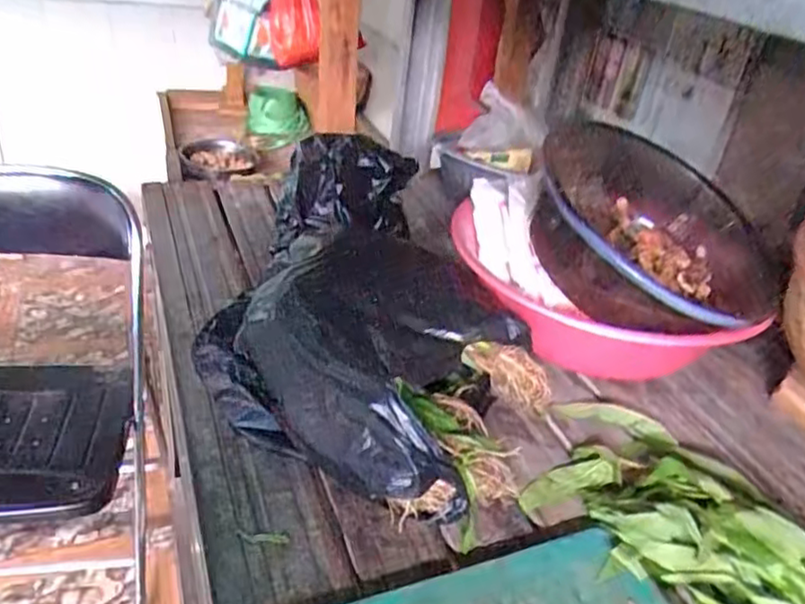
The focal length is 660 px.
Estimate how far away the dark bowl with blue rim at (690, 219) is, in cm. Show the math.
Endpoints: (532, 239), (763, 239)
Real span ≈ 26.7 cm
Apparent span = 763 - 532 = 231 px
Depth = focal length · real span / apparent span = 660 · 26.7 / 231 = 76.3 cm
